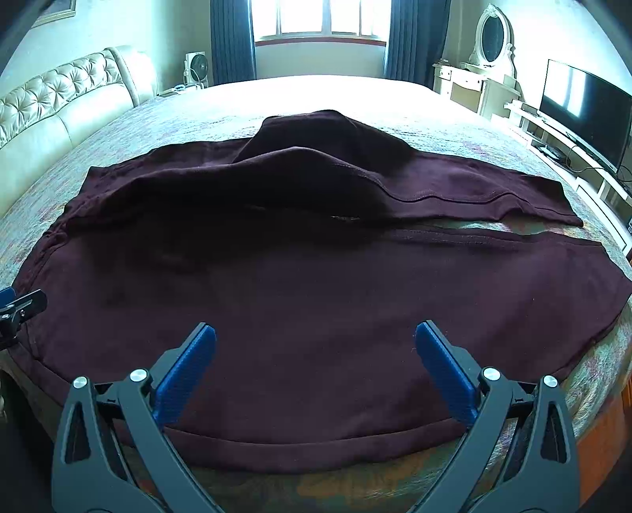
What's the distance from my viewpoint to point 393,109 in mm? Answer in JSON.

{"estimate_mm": 532}

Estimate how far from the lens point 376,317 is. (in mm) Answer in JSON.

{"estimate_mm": 145}

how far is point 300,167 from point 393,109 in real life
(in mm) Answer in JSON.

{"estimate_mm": 512}

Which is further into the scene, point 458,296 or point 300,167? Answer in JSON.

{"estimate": "point 300,167"}

